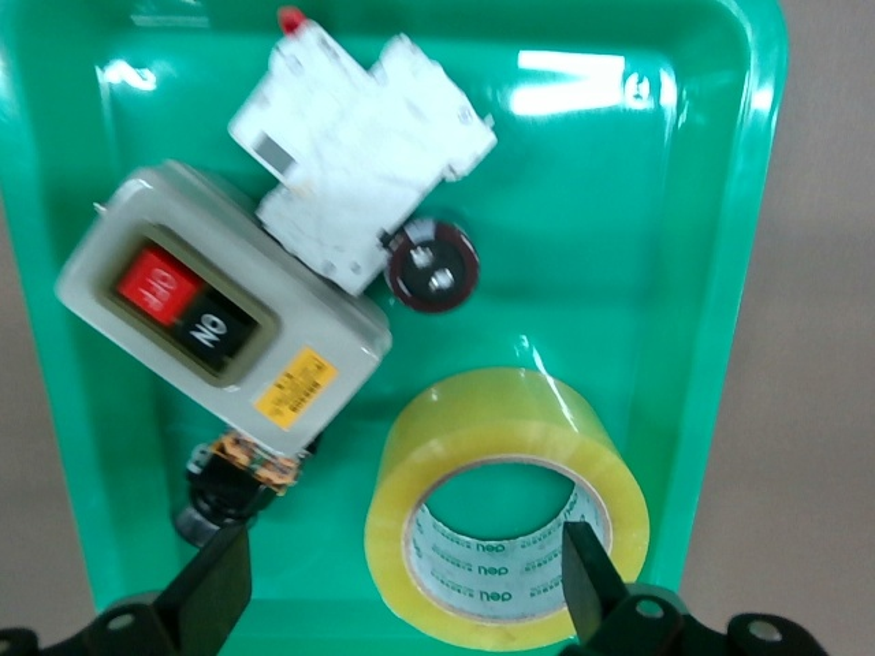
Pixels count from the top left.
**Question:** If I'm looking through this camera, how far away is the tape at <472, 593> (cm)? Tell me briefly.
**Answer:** 23 centimetres or so.

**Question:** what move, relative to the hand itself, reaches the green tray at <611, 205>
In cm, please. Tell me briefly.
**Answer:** Should be 8 centimetres right, 11 centimetres up and 6 centimetres forward.

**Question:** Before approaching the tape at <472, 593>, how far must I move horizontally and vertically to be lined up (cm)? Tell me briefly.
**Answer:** Just 2 centimetres right and 6 centimetres down.

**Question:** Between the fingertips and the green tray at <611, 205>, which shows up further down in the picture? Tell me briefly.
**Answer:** In the picture, the fingertips appear further down.

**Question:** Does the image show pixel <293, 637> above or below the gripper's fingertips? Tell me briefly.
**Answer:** In the image, pixel <293, 637> is below the gripper's fingertips.

